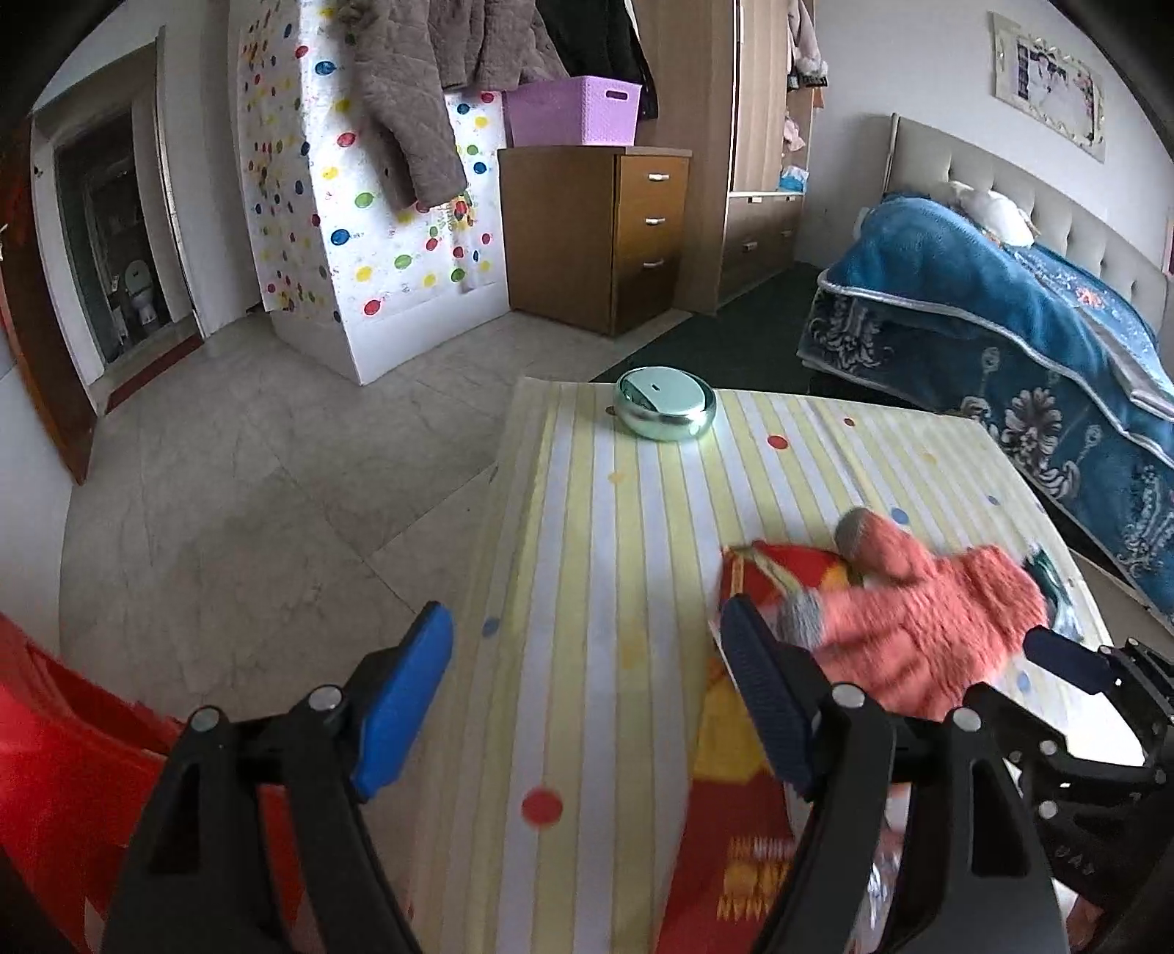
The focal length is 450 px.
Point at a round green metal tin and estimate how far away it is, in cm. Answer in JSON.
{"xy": [665, 401], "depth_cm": 27.8}
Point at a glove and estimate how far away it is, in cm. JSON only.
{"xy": [932, 616], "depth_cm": 15.7}
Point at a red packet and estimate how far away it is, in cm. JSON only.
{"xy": [734, 865], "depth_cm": 11.3}
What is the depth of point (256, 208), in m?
0.99
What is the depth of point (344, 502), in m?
0.85
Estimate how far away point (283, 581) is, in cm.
70.3
